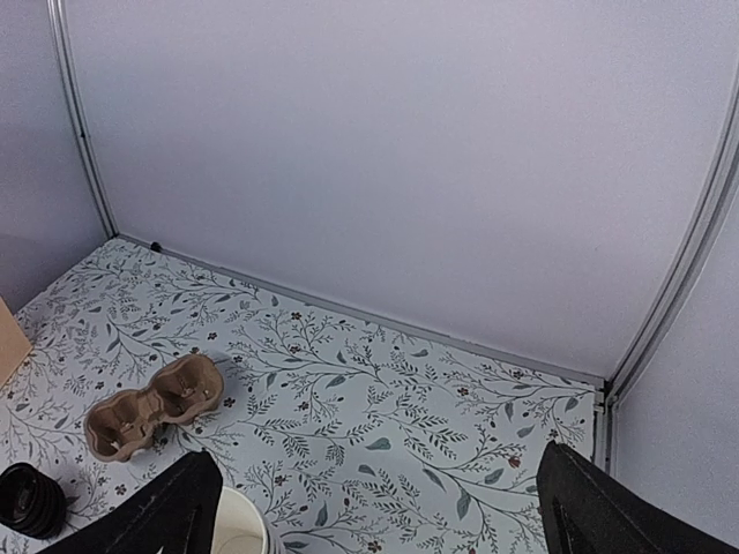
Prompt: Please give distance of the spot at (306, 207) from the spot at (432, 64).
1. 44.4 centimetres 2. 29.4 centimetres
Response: 2

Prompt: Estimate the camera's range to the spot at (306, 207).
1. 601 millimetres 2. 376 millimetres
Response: 1

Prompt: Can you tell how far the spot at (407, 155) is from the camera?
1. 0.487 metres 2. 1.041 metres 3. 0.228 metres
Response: 1

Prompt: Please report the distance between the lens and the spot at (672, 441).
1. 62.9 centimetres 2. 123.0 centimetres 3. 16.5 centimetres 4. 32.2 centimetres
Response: 4

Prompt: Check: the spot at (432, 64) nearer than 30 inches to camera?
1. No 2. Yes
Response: 2

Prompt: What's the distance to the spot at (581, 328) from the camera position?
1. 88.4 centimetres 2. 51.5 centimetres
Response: 2

